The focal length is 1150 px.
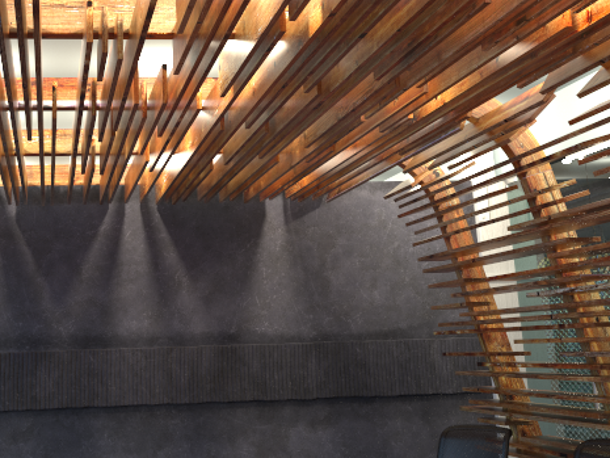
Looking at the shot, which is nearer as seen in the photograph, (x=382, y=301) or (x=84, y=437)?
(x=84, y=437)

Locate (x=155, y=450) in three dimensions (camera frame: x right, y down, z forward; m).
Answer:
(-1.23, 1.76, 9.83)

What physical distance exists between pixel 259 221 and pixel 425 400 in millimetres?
2038

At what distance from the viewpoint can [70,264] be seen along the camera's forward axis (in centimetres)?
982

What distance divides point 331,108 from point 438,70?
1315 mm

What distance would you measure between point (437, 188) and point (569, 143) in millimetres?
1133

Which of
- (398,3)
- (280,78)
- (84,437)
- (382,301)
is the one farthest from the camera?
(382,301)

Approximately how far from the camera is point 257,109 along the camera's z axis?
20.4ft

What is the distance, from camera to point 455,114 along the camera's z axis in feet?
21.7

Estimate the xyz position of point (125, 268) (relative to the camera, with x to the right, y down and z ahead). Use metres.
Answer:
(-1.52, 0.33, 9.91)

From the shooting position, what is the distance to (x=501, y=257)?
301 inches

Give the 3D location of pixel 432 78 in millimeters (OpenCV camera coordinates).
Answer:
(613, -720, 5568)

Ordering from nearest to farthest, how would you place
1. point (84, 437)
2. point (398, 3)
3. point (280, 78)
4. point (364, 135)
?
point (398, 3), point (280, 78), point (364, 135), point (84, 437)

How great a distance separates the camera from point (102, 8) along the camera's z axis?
4.78 metres

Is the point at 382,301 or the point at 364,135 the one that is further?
the point at 382,301

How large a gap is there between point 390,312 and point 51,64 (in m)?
4.10

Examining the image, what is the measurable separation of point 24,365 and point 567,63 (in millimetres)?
5645

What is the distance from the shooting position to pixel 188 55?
5224 mm

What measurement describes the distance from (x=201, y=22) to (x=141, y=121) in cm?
201

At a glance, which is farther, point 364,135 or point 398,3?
point 364,135

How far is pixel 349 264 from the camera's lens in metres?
10.3

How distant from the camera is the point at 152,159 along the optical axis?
7841mm

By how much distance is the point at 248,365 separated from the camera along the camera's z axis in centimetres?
1004
